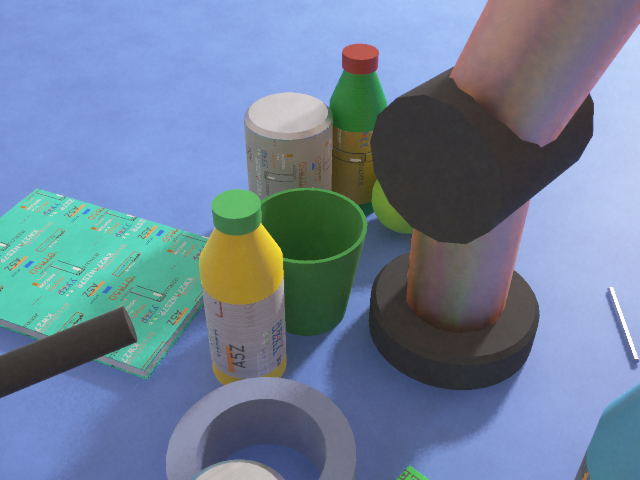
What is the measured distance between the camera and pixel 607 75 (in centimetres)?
89.2

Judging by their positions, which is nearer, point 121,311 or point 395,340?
point 121,311

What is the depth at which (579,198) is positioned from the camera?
0.70m

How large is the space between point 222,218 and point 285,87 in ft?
1.51

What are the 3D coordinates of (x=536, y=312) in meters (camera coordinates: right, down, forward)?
(0.159, 0.053, 0.532)

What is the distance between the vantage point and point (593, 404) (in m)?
0.51

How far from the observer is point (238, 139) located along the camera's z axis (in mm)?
774

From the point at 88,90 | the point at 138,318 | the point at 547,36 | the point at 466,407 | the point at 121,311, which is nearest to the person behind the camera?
the point at 547,36

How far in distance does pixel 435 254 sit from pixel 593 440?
17.4cm

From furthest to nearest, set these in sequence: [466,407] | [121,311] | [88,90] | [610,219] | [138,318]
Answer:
[88,90], [610,219], [138,318], [466,407], [121,311]

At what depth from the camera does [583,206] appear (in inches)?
27.06

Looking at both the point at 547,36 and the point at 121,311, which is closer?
the point at 547,36

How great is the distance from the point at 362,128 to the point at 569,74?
26.2 cm

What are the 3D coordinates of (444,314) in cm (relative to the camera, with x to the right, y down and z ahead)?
(8.7, 5.2, 50.7)

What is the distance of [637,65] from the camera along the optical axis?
913 millimetres

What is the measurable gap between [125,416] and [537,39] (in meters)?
0.36

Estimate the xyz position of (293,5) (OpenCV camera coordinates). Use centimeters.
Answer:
(-3.8, -34.0, 105.3)

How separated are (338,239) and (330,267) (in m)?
0.07

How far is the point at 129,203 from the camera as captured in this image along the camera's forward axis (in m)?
0.69

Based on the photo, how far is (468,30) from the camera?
990 millimetres

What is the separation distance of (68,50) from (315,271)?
0.60 metres

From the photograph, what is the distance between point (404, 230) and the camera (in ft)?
2.08

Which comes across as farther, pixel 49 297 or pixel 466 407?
pixel 49 297
